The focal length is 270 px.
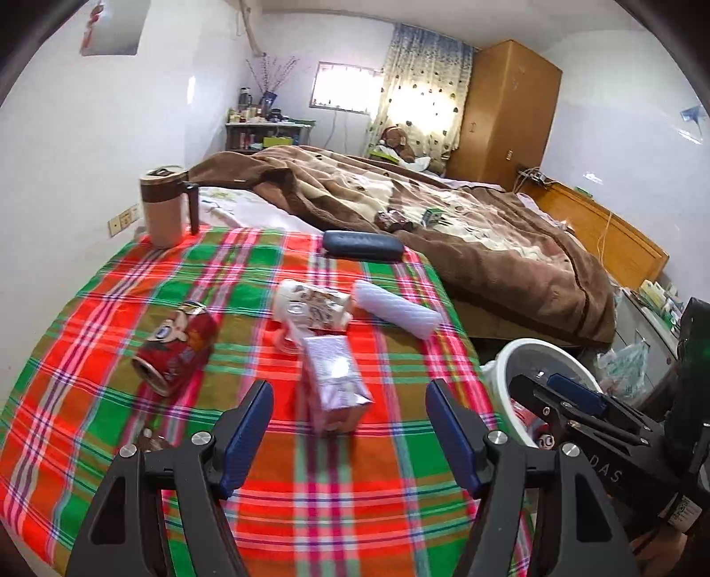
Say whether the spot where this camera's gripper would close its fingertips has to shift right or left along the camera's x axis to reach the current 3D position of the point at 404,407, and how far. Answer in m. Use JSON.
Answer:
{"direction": "right", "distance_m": 0.050}

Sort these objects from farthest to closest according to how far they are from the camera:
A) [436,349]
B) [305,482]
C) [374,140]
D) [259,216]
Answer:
[374,140] > [259,216] > [436,349] > [305,482]

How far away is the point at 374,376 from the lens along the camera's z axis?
267 mm

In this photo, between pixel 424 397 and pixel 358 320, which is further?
pixel 358 320

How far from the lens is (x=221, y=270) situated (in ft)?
1.183

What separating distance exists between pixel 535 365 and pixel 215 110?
2446 millimetres

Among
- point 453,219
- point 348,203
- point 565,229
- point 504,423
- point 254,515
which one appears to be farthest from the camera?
point 565,229

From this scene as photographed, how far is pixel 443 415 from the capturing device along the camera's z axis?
94 mm

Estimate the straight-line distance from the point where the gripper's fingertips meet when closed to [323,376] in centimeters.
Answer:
6.8

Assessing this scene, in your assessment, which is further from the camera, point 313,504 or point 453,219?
point 453,219

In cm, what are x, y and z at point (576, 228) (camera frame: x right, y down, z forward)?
(140.4, -52.0, 121.6)

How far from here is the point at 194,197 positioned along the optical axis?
0.352 metres

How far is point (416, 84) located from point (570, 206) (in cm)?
179.3

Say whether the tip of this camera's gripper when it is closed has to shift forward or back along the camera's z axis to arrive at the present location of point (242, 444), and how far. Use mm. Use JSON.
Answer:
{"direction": "back", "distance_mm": 53}

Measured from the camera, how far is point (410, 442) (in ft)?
0.704

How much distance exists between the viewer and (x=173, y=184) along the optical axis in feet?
1.073

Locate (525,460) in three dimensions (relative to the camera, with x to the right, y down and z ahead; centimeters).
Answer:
(5.2, 4.5, 6.0)

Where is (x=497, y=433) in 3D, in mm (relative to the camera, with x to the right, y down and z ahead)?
(48, 40, 74)

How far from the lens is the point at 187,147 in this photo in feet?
4.485

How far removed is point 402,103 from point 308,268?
2565 millimetres

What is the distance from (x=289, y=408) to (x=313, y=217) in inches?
22.13

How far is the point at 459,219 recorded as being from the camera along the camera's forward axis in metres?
1.072

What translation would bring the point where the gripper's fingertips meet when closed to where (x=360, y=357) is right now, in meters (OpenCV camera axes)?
(0.009, 0.014, 0.152)

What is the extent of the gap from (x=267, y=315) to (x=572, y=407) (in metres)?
0.299

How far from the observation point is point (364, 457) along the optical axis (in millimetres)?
198

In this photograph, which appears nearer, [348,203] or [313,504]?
[313,504]

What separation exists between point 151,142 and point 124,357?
5.027 feet
